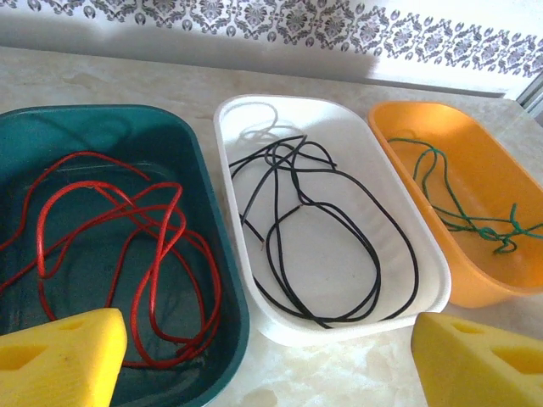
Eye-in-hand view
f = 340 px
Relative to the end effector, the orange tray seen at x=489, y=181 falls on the right.
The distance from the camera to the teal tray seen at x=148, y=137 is 31 cm.
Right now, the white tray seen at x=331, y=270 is 22 cm from the gripper tips.
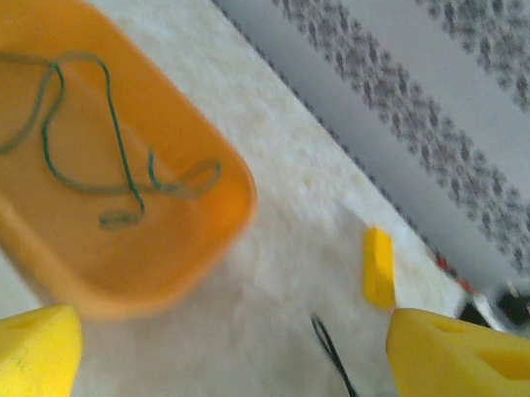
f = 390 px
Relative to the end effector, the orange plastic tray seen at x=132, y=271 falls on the left.
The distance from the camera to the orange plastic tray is 27 cm.
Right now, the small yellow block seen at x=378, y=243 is 37 cm from the gripper tips.
